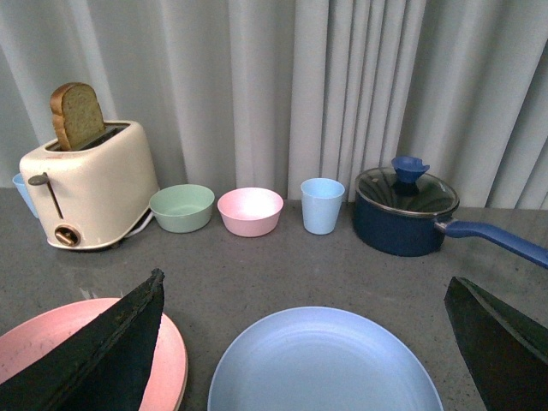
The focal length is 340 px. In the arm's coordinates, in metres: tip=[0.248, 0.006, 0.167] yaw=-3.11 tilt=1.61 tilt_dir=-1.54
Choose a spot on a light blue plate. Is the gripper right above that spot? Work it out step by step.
Light blue plate: pixel (305, 359)
Where the gripper would land: below the picture
Offset right in the picture ≈ 0.019 m
Offset up in the picture ≈ 0.183 m
Picture right, in the arm's axes = (cos(yaw), sin(yaw)) = (cos(-3.11), sin(-3.11)) = (-1.000, -0.032)
Picture up, in the arm's axes = (-sin(yaw), cos(yaw)) = (0.032, -1.000)
Move = offset right × picture right + offset up × picture up = 0.019 × (-1.000, -0.032) + 0.183 × (0.032, -1.000) = (-0.013, -0.184) m
Goal = tip + move = (0.248, 0.006) + (-0.013, -0.184) = (0.235, -0.178) m
Length of the move = √((-0.013)² + (-0.184)²) = 0.184 m
Lined up (within 0.02 m)? 0.184 ≥ 0.02, so no
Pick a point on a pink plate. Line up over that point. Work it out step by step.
Pink plate: pixel (32, 338)
Where the gripper would land: below the picture
Offset right in the picture ≈ -0.290 m
Offset up in the picture ≈ 0.193 m
Picture right, in the arm's axes = (cos(yaw), sin(yaw)) = (cos(-3.11), sin(-3.11)) = (-1.000, -0.032)
Picture up, in the arm's axes = (-sin(yaw), cos(yaw)) = (0.032, -1.000)
Move = offset right × picture right + offset up × picture up = -0.290 × (-1.000, -0.032) + 0.193 × (0.032, -1.000) = (0.296, -0.184) m
Goal = tip + move = (0.248, 0.006) + (0.296, -0.184) = (0.544, -0.178) m
Length of the move = √(0.296² + (-0.184)²) = 0.349 m
Already lined up (within 0.02 m)? 0.349 ≥ 0.02, so no
